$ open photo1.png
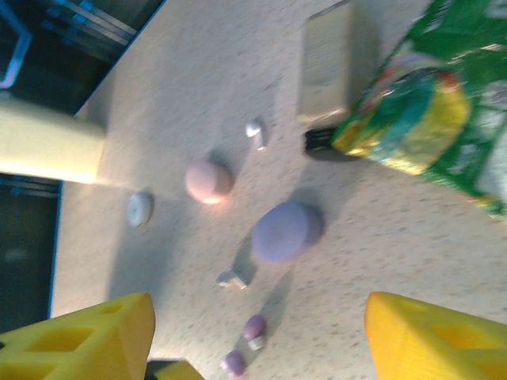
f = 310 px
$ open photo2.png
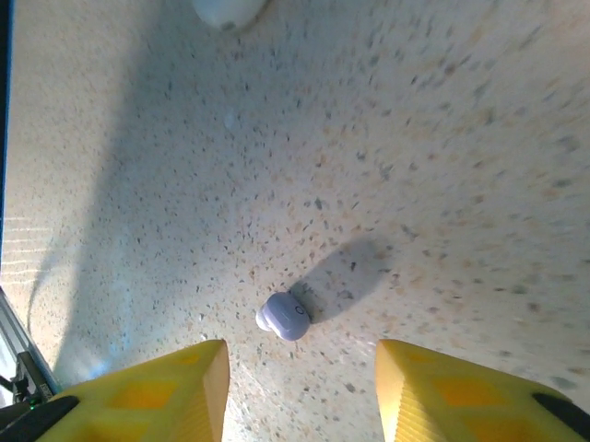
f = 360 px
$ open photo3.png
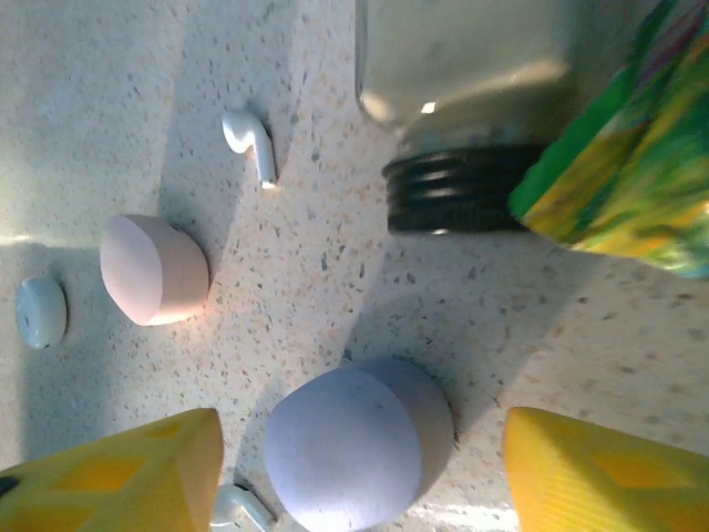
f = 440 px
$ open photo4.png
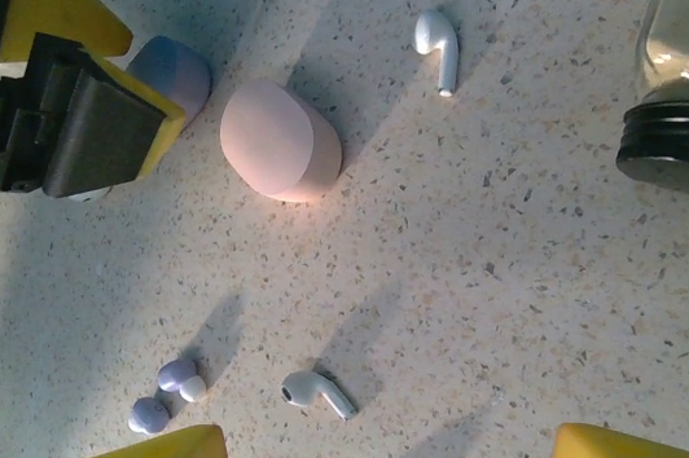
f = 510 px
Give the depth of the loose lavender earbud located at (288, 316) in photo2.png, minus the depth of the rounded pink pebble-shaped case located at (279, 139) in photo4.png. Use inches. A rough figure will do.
-2

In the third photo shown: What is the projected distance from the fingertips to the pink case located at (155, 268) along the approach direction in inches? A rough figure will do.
3

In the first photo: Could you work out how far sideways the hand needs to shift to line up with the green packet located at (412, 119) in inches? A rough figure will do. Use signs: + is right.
3

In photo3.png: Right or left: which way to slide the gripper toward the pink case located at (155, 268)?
left

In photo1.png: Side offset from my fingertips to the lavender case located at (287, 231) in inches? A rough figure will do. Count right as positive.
1

